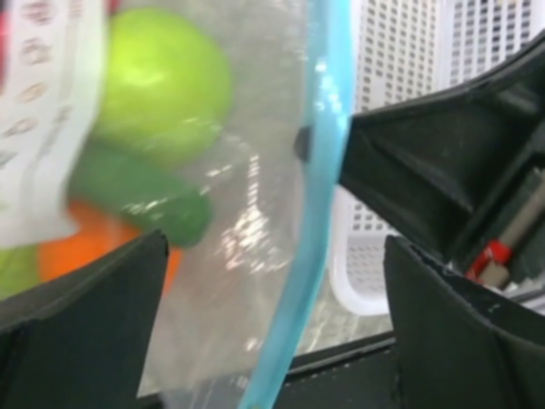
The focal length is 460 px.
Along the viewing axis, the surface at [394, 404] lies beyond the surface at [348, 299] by 190 mm.
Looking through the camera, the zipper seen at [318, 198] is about 181 mm away.
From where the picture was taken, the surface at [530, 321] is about 80 mm away.
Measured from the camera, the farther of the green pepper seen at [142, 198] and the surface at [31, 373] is the green pepper seen at [142, 198].
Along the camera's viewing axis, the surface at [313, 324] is 430 mm out.
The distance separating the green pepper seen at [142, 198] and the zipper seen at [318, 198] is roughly 79 mm.
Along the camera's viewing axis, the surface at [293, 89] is 396 mm out.
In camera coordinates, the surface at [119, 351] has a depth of 114 mm.
